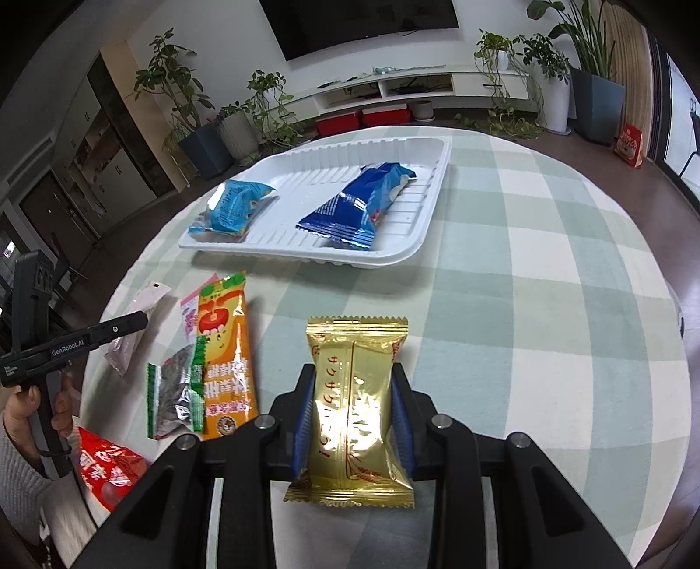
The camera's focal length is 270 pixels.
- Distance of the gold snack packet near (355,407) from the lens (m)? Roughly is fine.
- 0.10 metres
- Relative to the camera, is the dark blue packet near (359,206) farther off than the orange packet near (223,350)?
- yes
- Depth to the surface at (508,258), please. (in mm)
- 161 millimetres
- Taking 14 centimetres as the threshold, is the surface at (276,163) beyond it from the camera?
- yes
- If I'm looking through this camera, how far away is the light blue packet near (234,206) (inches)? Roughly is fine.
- 10 inches
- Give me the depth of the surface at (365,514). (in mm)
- 98 millimetres
